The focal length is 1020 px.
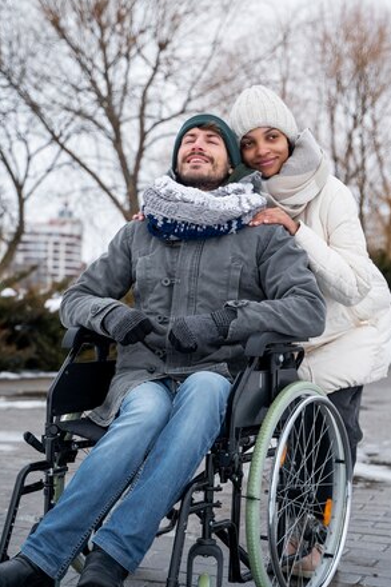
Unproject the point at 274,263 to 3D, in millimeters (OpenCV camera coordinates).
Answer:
(260, -99, 3372)

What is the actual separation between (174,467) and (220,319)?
56cm

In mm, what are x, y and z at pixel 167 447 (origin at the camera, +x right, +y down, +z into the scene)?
(-78, 427, 2843)

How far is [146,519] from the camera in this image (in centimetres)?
277

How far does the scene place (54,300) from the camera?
1234 cm

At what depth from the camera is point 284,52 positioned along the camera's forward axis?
26.1 m

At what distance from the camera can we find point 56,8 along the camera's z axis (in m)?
20.0

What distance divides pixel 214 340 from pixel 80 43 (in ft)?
58.6

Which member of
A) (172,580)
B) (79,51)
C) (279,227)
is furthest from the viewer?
(79,51)

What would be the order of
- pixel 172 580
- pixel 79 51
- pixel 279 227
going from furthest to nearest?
pixel 79 51, pixel 279 227, pixel 172 580

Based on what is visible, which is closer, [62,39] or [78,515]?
[78,515]

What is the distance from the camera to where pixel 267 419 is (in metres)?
2.94

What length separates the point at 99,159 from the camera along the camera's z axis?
71.6 ft

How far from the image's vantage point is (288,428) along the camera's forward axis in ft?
9.87

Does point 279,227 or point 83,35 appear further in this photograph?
point 83,35

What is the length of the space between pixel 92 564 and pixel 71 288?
1065 mm

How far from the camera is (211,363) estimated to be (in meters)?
3.29

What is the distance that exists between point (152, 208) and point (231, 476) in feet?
3.18

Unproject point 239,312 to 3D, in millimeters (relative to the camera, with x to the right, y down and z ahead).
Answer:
(136, 60, 3162)

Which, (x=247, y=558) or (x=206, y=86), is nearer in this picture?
(x=247, y=558)

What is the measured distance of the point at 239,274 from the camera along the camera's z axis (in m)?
3.38

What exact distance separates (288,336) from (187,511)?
704 mm

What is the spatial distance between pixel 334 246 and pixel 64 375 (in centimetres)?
115
